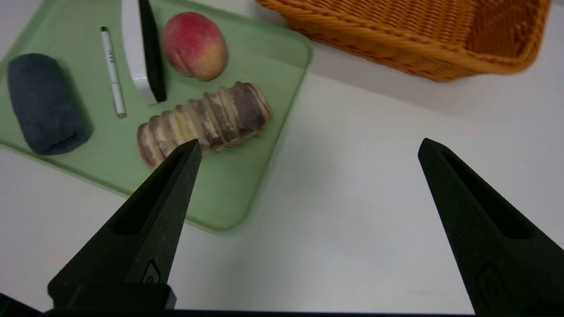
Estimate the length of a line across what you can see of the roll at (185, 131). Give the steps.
Physical size ≈ 14.8 cm
Edge pixels: (138, 148), (267, 103)
Size in pixels = √((267 − 138)² + (148 − 103)²) = 137 px
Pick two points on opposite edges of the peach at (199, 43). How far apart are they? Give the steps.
Physical size ≈ 6.8 cm
Edge pixels: (169, 62), (220, 31)
Size in pixels = √((220 − 169)² + (62 − 31)²) = 60 px
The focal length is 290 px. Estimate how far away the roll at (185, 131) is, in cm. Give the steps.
Depth = focal length × physical size / size in pixels = 290 × 14.8 / 137 = 31.3 cm
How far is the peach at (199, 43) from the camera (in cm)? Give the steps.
Depth = focal length × physical size / size in pixels = 290 × 6.8 / 60 = 32.9 cm
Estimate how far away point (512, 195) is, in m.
0.32
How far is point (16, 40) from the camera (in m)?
0.38
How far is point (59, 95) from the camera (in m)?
0.33
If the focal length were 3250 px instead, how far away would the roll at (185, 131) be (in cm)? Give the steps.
Depth = focal length × physical size / size in pixels = 3250 × 14.8 / 137 = 351.1 cm
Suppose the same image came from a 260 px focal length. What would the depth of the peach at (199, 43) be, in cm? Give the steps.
Depth = focal length × physical size / size in pixels = 260 × 6.8 / 60 = 29.5 cm
